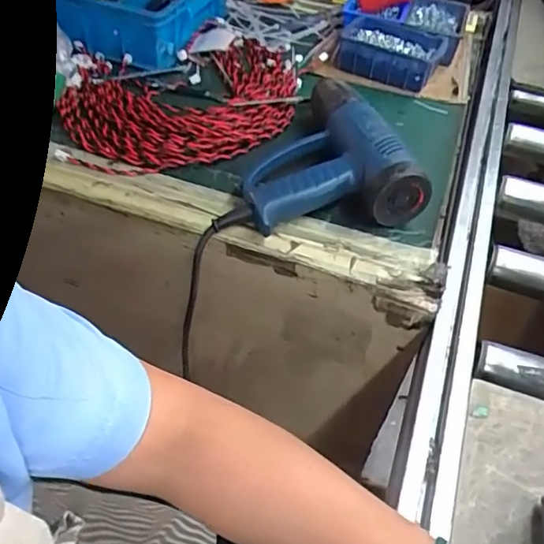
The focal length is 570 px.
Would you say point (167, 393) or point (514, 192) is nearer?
point (167, 393)

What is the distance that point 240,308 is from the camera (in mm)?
642

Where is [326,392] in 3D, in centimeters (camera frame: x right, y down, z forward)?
(6.4, 14.2, 66.9)

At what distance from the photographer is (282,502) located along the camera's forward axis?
1.080 ft

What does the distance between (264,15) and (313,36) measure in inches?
4.50

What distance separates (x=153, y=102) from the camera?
29.31 inches

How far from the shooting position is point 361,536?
1.037 ft

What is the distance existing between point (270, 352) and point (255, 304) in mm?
72

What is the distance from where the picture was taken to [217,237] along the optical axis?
578 millimetres

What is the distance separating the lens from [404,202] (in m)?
0.58

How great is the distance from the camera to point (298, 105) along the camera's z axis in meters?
0.77

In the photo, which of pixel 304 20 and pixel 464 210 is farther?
pixel 304 20

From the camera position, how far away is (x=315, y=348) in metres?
0.64

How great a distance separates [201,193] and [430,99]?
401 millimetres

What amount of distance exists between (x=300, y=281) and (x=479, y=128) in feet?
1.54

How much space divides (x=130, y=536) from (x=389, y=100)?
64.0 centimetres

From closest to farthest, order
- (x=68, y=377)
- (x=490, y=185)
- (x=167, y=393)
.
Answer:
(x=68, y=377) → (x=167, y=393) → (x=490, y=185)

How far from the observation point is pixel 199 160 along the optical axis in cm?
65.8

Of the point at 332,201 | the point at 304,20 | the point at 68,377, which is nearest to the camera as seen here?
the point at 68,377

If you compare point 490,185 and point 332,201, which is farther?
point 490,185

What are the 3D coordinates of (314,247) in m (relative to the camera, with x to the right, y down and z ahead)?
(0.044, -0.024, 0.575)

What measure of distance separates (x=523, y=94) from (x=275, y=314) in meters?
0.64

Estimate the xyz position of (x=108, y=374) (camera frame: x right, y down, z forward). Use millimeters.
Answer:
(-96, 60, 331)
